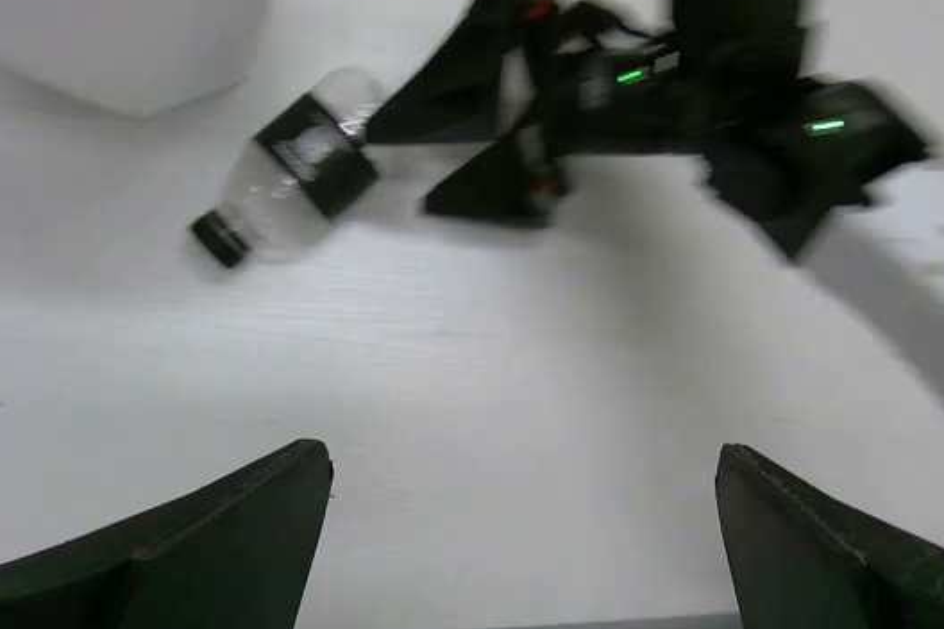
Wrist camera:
the black label width (real): 4.0 centimetres.
the black cap at (213, 233) z distance from camera: 41.2 centimetres.
the black cap at (213, 233) ↔ the black label at (304, 140) distance: 7.8 centimetres.
